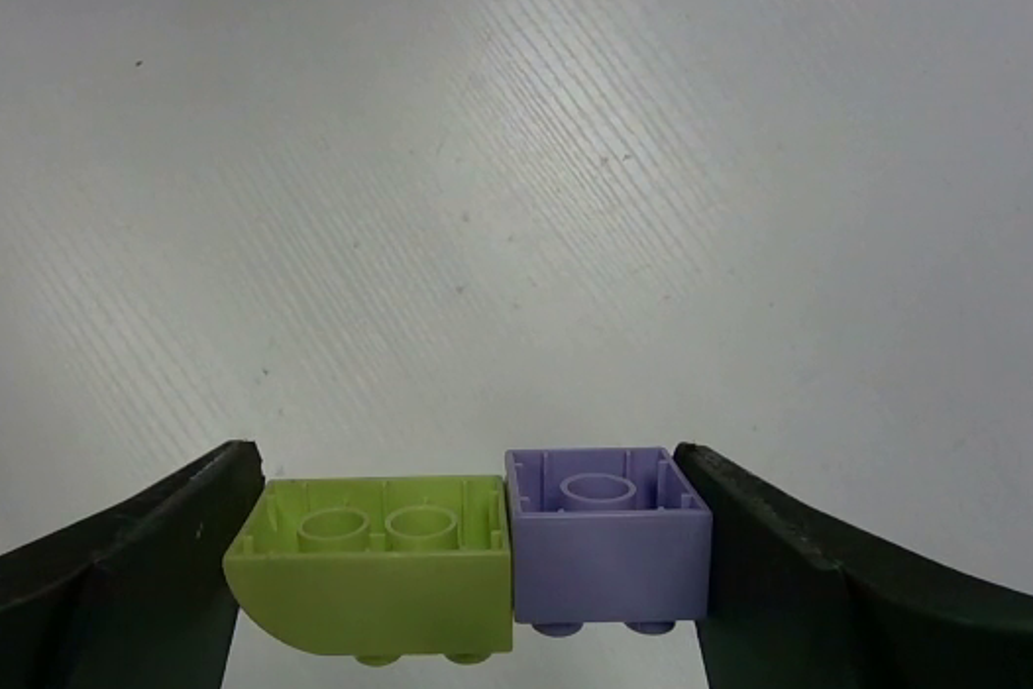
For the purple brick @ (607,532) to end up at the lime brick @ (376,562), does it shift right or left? left
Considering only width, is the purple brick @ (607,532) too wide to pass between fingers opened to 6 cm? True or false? False
